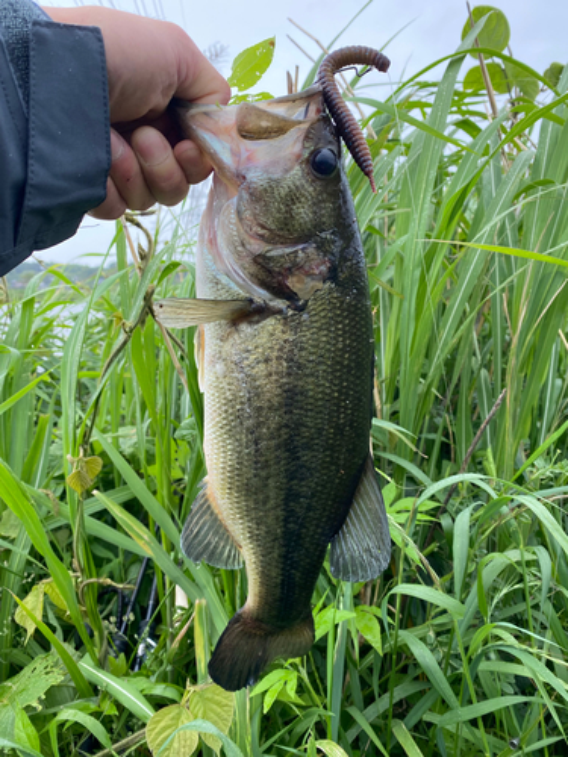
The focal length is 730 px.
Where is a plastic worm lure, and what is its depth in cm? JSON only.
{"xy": [340, 103], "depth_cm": 39.2}
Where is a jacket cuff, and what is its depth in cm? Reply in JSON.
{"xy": [65, 132], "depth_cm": 38.4}
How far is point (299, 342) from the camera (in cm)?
39.9
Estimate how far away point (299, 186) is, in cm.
42.2
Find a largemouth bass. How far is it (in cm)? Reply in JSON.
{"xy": [279, 373], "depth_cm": 39.7}
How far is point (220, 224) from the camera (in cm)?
42.5
